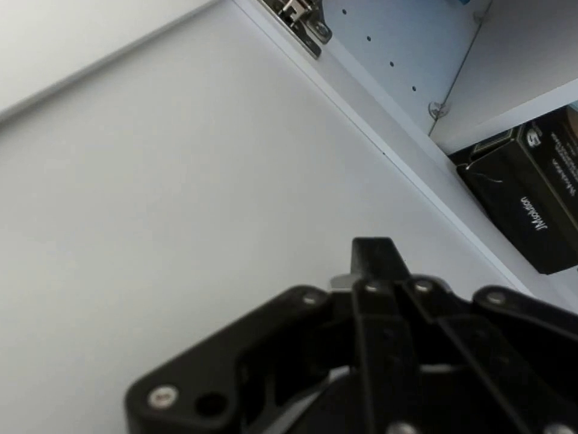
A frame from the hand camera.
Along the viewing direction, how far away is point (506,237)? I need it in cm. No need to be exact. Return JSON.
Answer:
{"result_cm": 39}
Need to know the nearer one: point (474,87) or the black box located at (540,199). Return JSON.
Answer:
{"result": "black box located at (540,199)"}
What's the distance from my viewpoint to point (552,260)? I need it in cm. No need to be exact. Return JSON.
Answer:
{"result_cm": 38}
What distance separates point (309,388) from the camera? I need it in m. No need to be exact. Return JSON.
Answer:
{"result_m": 0.12}
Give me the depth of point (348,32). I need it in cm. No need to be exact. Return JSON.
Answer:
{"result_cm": 39}
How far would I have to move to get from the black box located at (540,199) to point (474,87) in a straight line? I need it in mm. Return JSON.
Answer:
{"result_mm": 126}
